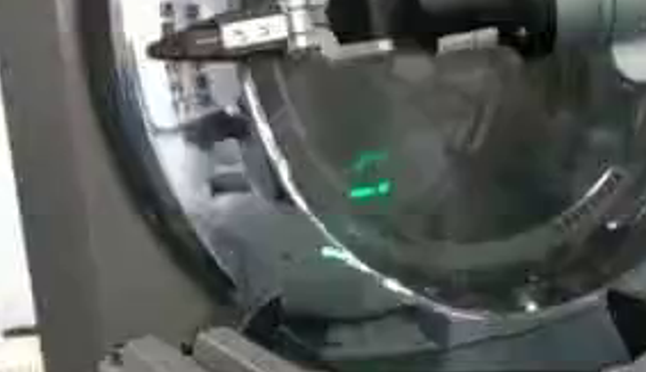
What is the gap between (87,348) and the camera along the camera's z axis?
52.3 centimetres

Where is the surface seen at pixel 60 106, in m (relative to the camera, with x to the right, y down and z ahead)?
(-0.162, -0.051, 0.491)

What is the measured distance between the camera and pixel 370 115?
523 mm

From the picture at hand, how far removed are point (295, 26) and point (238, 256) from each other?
15.3cm

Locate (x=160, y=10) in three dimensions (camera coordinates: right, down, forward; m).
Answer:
(-0.096, -0.106, 0.462)

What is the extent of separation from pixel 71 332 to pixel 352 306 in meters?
0.186

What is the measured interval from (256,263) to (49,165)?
148 mm

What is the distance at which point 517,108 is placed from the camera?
21.33 inches

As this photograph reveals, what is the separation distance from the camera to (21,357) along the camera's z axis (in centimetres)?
116.4

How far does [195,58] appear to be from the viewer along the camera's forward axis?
1.451ft

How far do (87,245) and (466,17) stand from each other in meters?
0.289

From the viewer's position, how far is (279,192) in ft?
1.612

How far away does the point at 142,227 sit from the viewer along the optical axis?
516 millimetres

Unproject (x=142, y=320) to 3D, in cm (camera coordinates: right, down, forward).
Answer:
(-11.7, 8.8, 52.3)

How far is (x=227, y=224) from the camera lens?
48.5 centimetres

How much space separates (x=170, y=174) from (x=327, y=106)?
113 mm

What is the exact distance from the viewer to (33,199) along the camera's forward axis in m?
0.517
